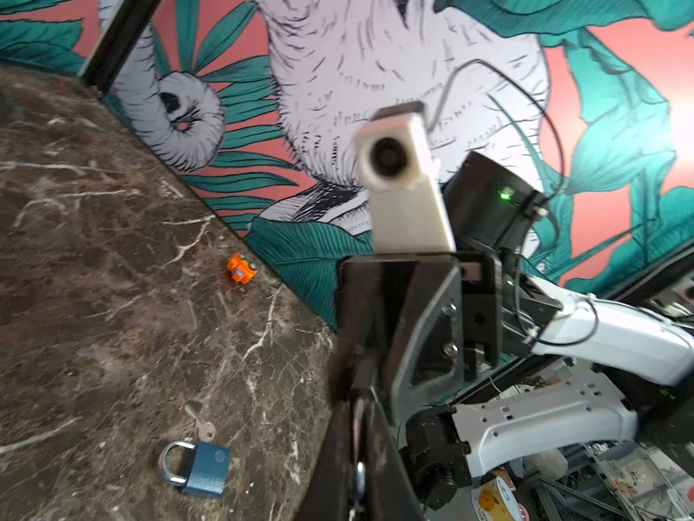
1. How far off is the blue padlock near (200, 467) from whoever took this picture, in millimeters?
It's roughly 272 millimeters from the lens.
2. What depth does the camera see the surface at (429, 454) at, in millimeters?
Looks like 358 millimeters.
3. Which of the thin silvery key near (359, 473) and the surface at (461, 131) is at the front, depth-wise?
Closer: the thin silvery key near (359, 473)
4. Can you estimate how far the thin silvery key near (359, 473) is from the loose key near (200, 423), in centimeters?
About 30.5 centimeters apart.
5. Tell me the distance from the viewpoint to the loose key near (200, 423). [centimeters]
I'd estimate 30.9 centimeters.
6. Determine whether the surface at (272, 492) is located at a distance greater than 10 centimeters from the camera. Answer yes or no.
yes
